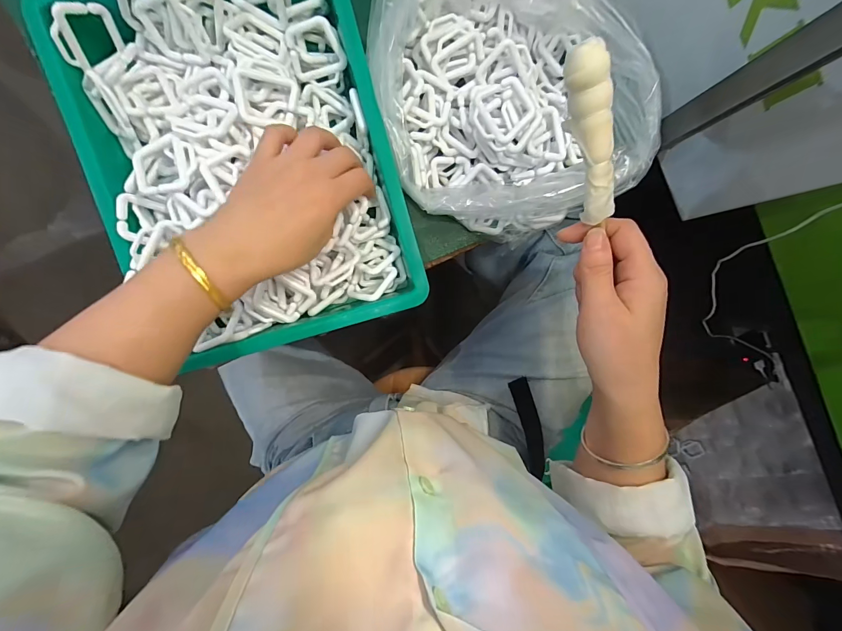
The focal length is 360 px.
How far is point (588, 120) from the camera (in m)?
0.21
